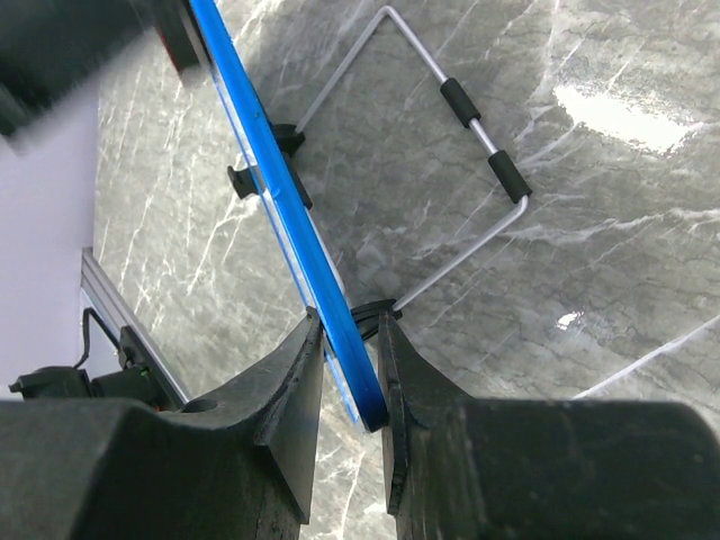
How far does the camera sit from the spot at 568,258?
About 0.210 m.
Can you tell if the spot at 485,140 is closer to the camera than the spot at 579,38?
No
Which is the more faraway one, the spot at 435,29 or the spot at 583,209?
The spot at 435,29 is further away.
